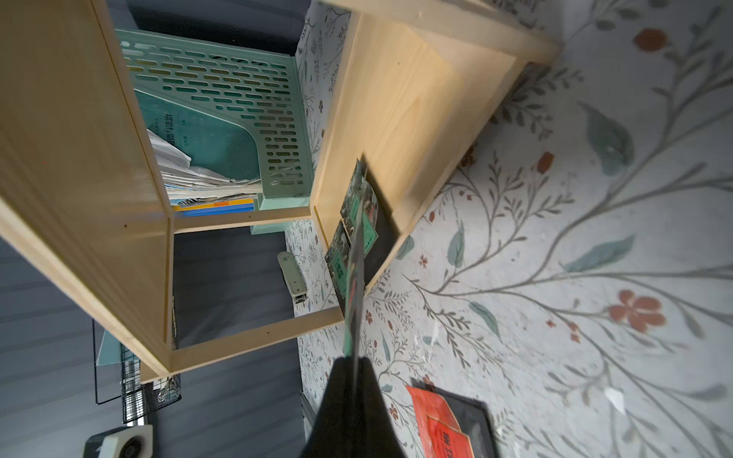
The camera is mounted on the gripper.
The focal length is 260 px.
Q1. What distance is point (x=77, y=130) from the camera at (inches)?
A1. 5.3

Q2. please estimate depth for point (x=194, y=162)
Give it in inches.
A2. 15.0

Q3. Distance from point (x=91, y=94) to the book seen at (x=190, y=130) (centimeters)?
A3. 25.8

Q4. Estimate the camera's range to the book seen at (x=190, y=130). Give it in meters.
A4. 0.387

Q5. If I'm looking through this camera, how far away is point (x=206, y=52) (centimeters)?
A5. 41.8

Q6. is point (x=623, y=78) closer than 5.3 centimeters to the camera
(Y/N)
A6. N

